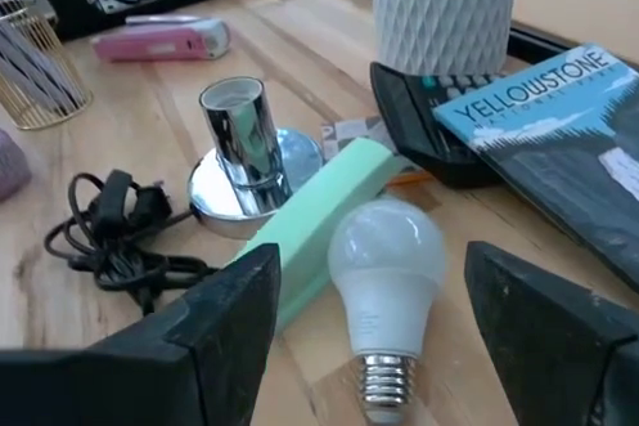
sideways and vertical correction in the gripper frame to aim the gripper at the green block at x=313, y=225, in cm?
2.3 cm to the left / 3.2 cm down
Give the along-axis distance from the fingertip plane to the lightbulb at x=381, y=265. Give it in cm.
around 6.7 cm
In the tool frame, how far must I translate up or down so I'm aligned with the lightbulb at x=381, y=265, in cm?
3.8 cm down
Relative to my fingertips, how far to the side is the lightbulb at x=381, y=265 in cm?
0.9 cm to the right
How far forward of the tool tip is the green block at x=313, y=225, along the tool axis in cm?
around 9.5 cm
